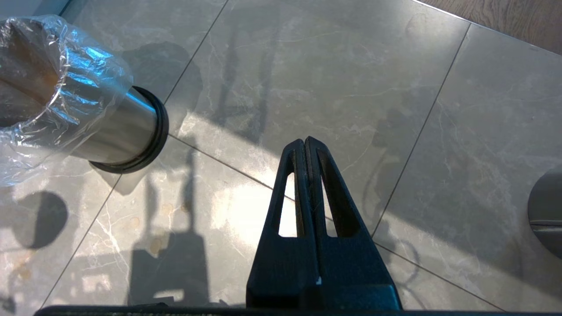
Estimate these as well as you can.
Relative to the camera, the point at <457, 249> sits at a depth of 598 millimeters.
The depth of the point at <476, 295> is 581 millimeters.
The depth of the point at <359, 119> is 663 millimeters.
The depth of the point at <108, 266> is 653 millimeters.
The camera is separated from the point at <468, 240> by 600 millimeters.
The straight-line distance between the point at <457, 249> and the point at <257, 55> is 641 millimeters.
